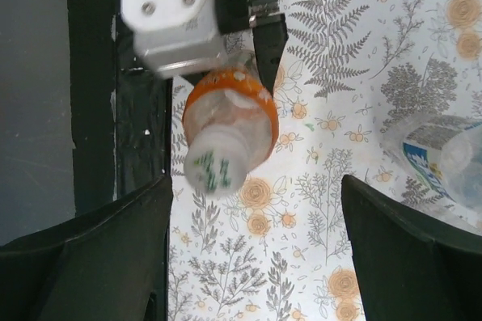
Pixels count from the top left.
Q1. Which wording, farther from or closer to, turns 'the bottle at x=464, y=156 is ___ the lens than the white cap at x=218, y=158' into an incorrect statement?
Options: farther from | closer to
A1. closer to

Q2. Would the white cap at x=218, y=158 lead if the white cap at x=218, y=158 and the bottle at x=464, y=156 got reeled in toward the camera together?
Options: no | yes
A2. yes

Q3. In the camera image, which way does the gripper travel when it goes straight from the white cap at x=218, y=158 over to the bottle at x=464, y=156: left or right?
Options: right | left
A3. right

Q4. Scanning the gripper right-to-left across the camera view, does it line up with the bottle at x=464, y=156 after or before crossing where it is now?
Options: before | after
A4. before

